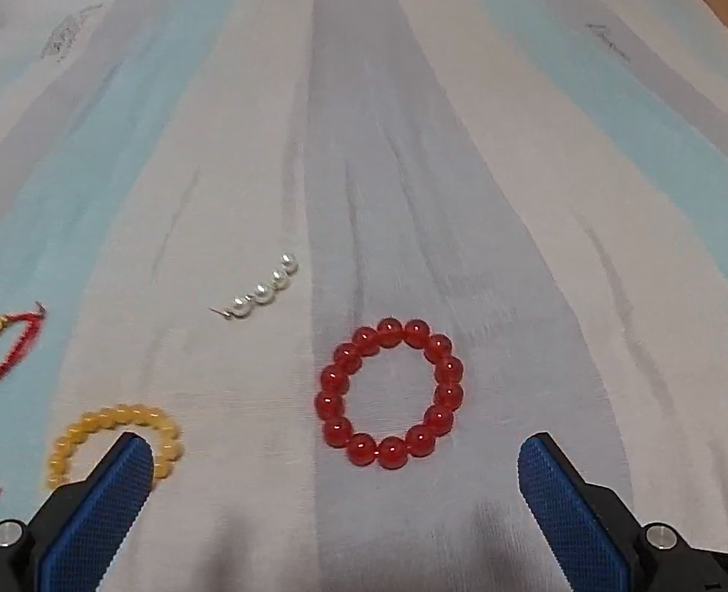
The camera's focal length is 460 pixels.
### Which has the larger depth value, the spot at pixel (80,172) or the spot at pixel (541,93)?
spot at pixel (541,93)

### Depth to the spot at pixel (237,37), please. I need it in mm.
556

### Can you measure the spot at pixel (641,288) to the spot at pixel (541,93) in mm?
278

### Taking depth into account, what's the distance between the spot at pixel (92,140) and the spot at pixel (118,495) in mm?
443

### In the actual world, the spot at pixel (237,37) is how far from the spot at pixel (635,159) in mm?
532

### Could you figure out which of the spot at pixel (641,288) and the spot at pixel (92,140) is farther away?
spot at pixel (92,140)

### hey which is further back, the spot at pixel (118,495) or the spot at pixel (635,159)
spot at pixel (635,159)

